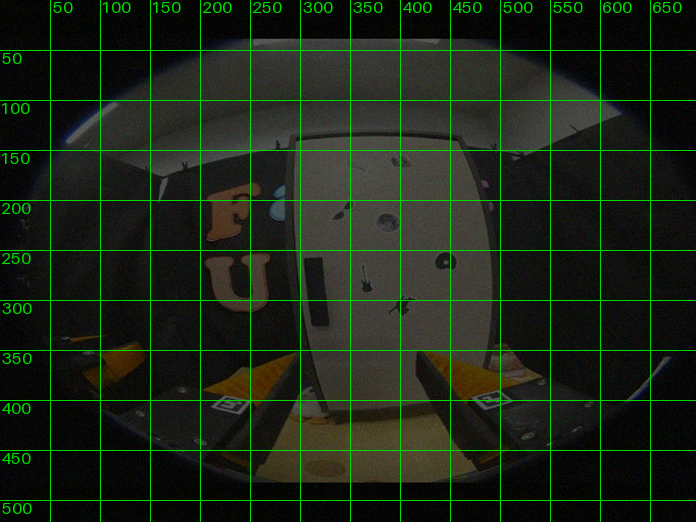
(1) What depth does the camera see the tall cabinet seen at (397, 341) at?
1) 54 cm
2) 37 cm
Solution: 2
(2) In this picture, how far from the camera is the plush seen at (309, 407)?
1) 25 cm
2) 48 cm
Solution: 2
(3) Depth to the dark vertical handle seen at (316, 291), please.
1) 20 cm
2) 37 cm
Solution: 2
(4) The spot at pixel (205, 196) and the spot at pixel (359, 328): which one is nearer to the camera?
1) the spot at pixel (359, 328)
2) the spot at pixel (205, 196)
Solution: 1
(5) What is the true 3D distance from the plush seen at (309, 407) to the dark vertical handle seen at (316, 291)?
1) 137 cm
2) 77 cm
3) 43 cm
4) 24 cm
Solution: 3
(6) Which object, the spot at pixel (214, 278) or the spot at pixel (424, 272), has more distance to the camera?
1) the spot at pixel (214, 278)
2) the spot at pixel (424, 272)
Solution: 1
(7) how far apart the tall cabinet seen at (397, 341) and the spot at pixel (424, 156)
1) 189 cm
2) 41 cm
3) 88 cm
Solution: 2
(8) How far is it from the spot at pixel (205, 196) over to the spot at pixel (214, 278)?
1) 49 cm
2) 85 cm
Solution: 1
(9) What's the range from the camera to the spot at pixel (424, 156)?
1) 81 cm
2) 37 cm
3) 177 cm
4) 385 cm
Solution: 2
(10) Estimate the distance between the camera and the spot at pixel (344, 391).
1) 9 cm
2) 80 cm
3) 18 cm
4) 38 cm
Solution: 4
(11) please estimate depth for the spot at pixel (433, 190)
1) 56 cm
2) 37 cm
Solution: 2
